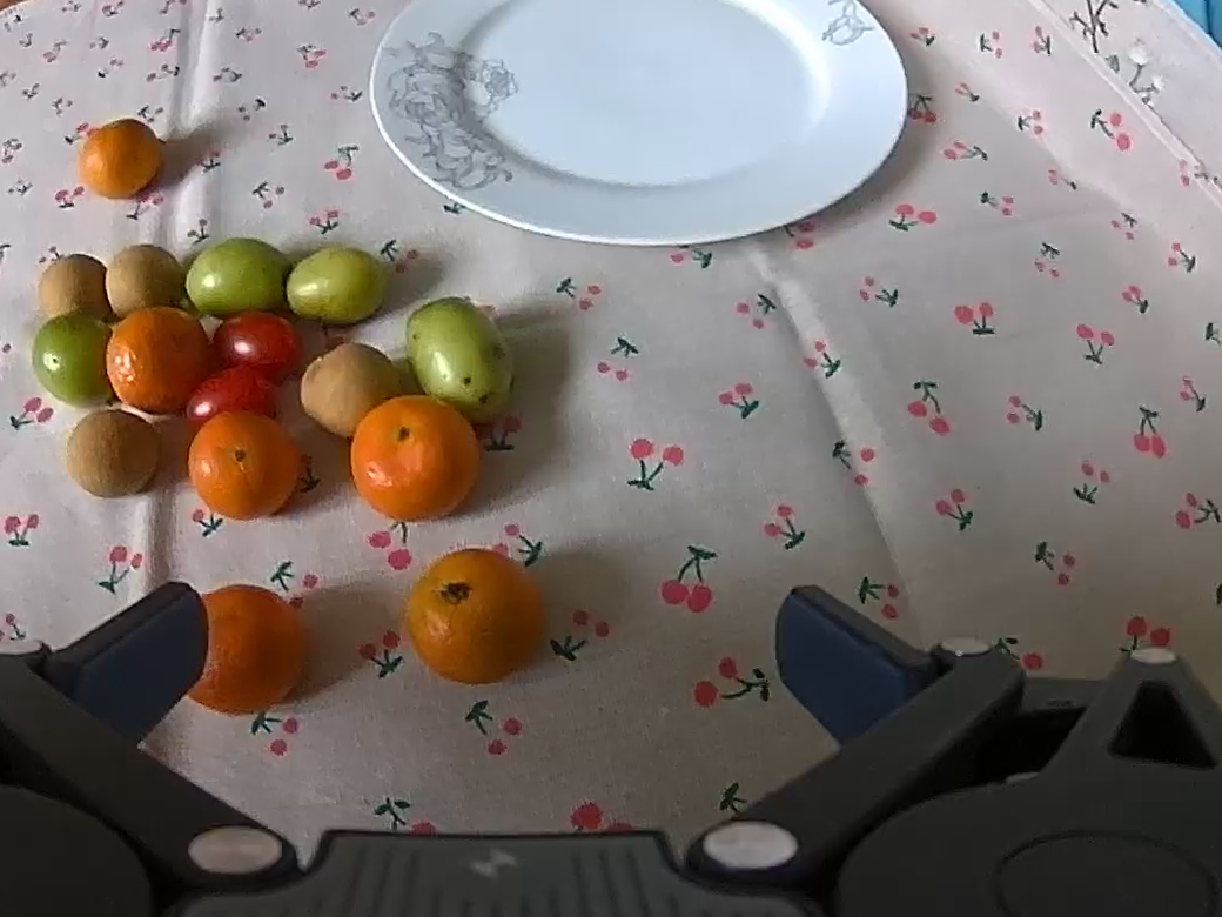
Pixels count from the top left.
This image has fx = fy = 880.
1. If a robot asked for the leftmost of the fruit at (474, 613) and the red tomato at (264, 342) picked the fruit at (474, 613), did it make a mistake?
Yes
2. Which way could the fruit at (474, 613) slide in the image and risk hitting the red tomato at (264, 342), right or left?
Left
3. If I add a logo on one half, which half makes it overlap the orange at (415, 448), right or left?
Left
